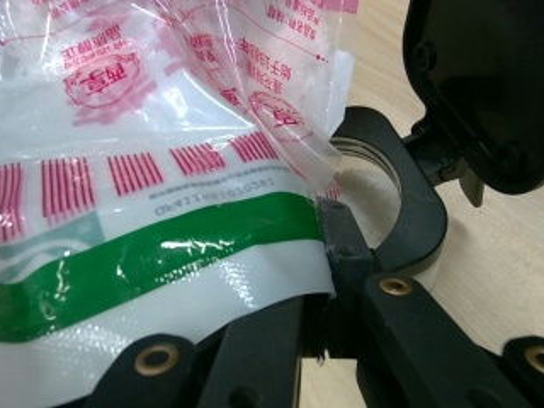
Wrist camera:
From where the camera stands, is the surface at (483, 107) or the surface at (447, 322) closer? surface at (447, 322)
From where the camera stands, is the surface at (311, 311) or the surface at (413, 233) closer? surface at (311, 311)
From where the camera stands, is the surface at (454, 123) or the surface at (396, 111) closer? surface at (454, 123)
What's the z-distance of the surface at (449, 284) from the camera? Measure in centimeters. No need to be exact. 19
I'm wondering how far the surface at (396, 111) is from the surface at (449, 284). Measure in centimeters. No need to be exact. 12
